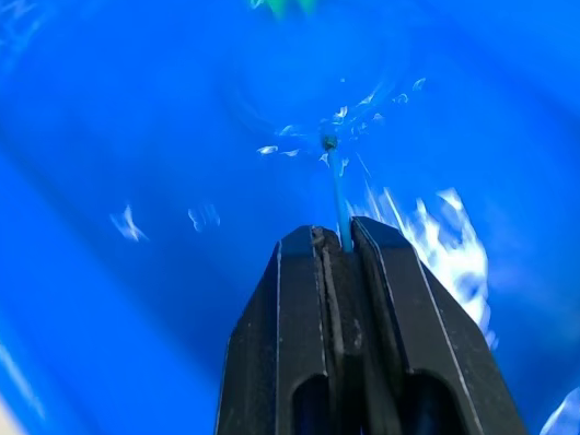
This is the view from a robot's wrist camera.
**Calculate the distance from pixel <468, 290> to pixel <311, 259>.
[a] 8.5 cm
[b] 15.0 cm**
[a] 8.5 cm

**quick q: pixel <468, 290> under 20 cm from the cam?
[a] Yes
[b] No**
[a] Yes

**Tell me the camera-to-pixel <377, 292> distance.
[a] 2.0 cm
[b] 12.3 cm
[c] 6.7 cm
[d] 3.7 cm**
[c] 6.7 cm

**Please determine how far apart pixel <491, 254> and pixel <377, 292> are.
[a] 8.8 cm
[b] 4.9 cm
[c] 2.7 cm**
[a] 8.8 cm

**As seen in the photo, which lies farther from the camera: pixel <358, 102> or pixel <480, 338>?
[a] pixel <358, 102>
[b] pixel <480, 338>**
[a] pixel <358, 102>

